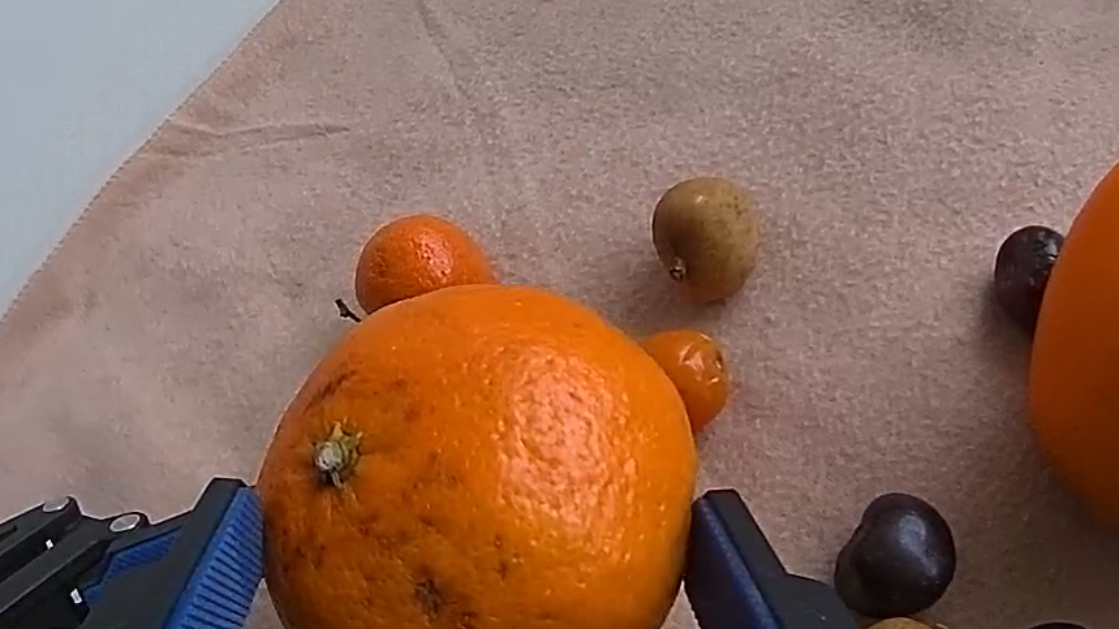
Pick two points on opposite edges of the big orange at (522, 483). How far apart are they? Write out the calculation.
Actual size ≈ 6.4 cm
Endpoints: (264, 521), (695, 458)
Apparent size = √((695 - 264)² + (521 - 458)²) = 436 px
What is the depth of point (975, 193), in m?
0.175
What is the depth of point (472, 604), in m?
0.098
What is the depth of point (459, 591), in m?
0.098
